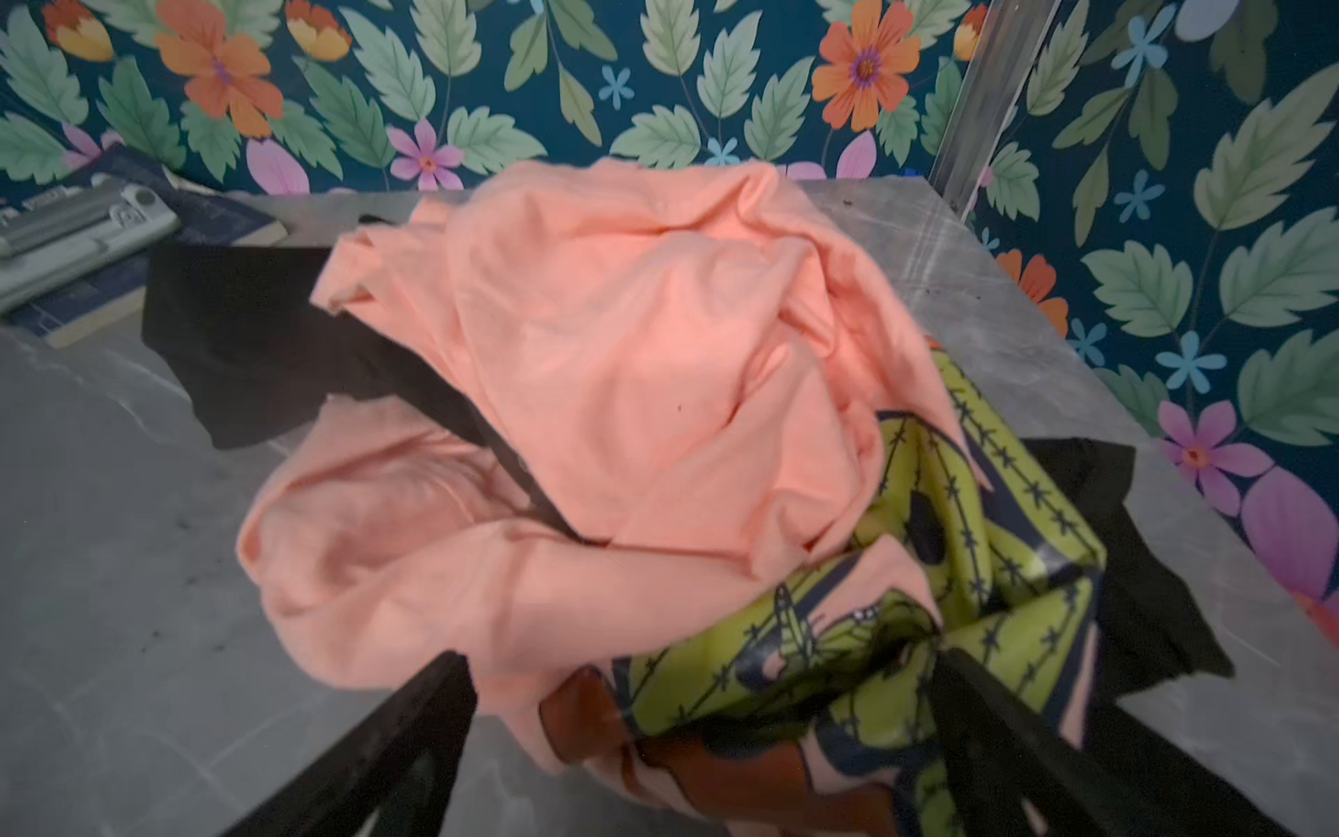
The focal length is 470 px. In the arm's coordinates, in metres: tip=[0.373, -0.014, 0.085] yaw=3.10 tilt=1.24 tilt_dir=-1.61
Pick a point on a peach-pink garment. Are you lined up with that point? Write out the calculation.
Peach-pink garment: at (657, 321)
Going straight down, the gripper lands at: (694, 703)
Offset right in the picture ~ -0.012 m
Offset up in the picture ~ 0.092 m
Picture right, in the arm's axes = (cos(yaw), sin(yaw)) = (cos(3.10), sin(3.10)) = (-0.999, 0.042)
Picture up, in the arm's axes = (-sin(yaw), cos(yaw)) = (-0.042, -0.999)
Move = offset right * picture right + offset up * picture up = -0.012 * (-0.999, 0.042) + 0.092 * (-0.042, -0.999) = (0.008, -0.092) m
New position = tip + move = (0.373, -0.014) + (0.008, -0.092) = (0.381, -0.106) m
Distance to move = sqrt(0.008**2 + (-0.092)**2) = 0.092 m
Lined up (within 0.02 m)? 0.092 >= 0.02, so no
